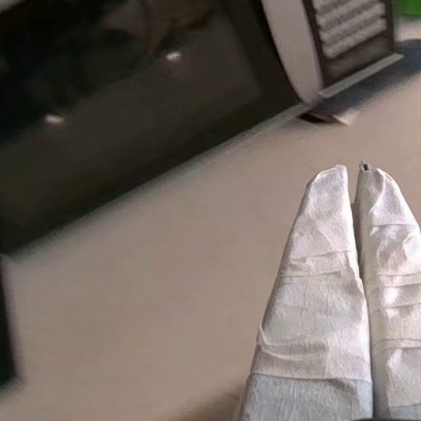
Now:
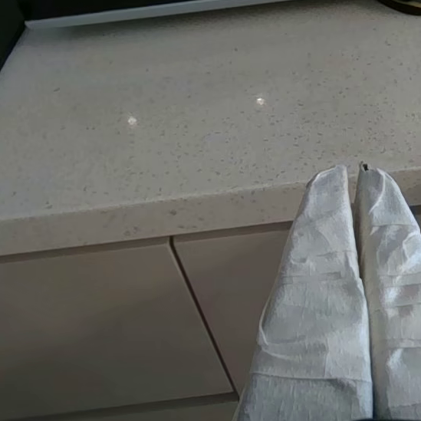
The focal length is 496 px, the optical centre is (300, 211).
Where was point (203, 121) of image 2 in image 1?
[199, 307]
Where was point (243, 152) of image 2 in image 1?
[243, 332]
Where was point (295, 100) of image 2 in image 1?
[261, 260]
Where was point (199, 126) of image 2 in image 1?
[199, 314]
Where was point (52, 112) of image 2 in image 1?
[75, 334]
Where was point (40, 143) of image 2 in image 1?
[83, 370]
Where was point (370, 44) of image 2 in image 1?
[299, 173]
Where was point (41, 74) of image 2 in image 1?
[41, 292]
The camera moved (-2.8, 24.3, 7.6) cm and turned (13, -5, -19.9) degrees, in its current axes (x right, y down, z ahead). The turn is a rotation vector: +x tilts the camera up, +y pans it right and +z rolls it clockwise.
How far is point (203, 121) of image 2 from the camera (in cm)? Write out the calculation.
Same point in image 1: (199, 307)
Lens distortion: small
Without the rotation = (199, 307) rotated by (-13, 5, 19.9) degrees = (190, 390)
Parallax in y = 390 - 121 = 269 px
Pixels from centre = 390 - 211 = 179 px
Depth = (focal length × move down - pixels from centre × move ahead) / parallax = (496 × 24.3 - 179 × 7.6) / 269 = (12052.8 - 1360.4) / 269 = 10692.4 / 269 = 39.7 cm
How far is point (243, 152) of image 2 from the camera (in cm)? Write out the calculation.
Same point in image 1: (243, 332)
Lens distortion: small
Without the rotation = (243, 332) rotated by (-13, 5, 19.9) degrees = (222, 434)
Parallax in y = 434 - 152 = 282 px
Pixels from centre = 434 - 211 = 223 px
Depth = (focal length × move down - pixels from centre × move ahead) / parallax = (496 × 24.3 - 223 × 7.6) / 282 = (12052.8 - 1694.8) / 282 = 10358 / 282 = 36.7 cm
